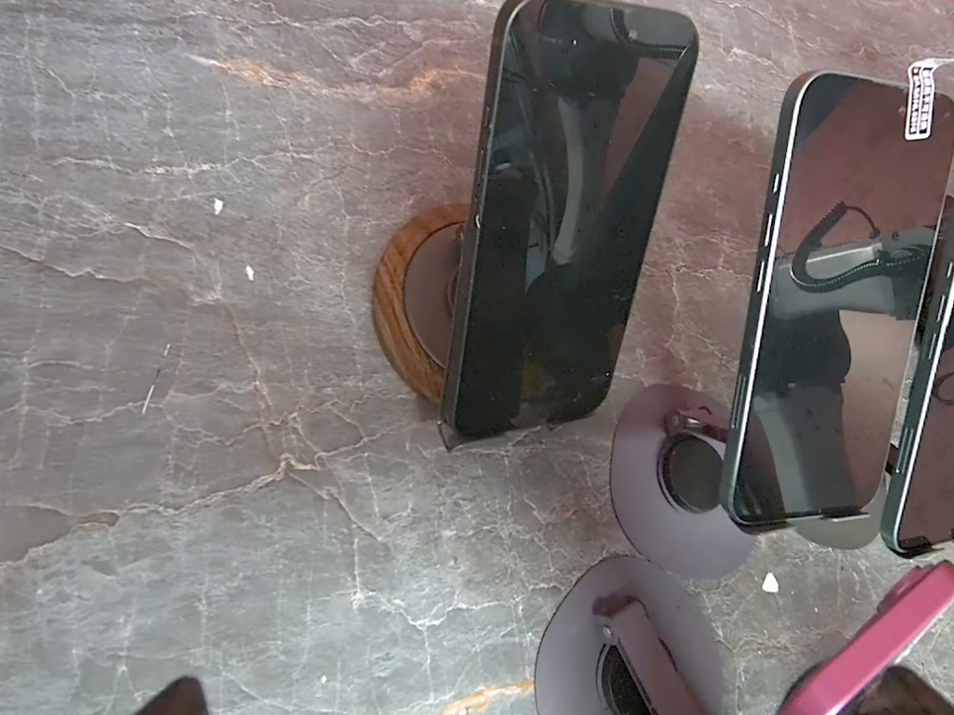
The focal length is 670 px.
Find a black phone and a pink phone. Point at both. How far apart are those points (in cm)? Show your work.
Black phone: at (591, 64), depth ≈ 20.1 cm
Pink phone: at (927, 591), depth ≈ 16.3 cm
Offset across the image ≈ 15.6 cm
Depth offset = 20.1 - 16.3 = 3.8 cm
Total distance = √(offset across the image² + depth offset²) = √(15.6² + 3.8²) = 16.1 cm
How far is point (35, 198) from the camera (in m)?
0.245
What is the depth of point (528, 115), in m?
0.199
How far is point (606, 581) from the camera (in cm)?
28.4
